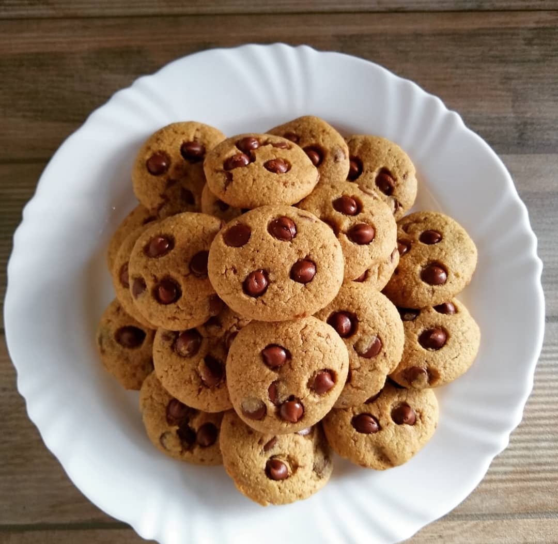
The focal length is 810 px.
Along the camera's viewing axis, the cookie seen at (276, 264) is 34 cm out.
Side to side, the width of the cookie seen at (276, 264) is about 6 cm.
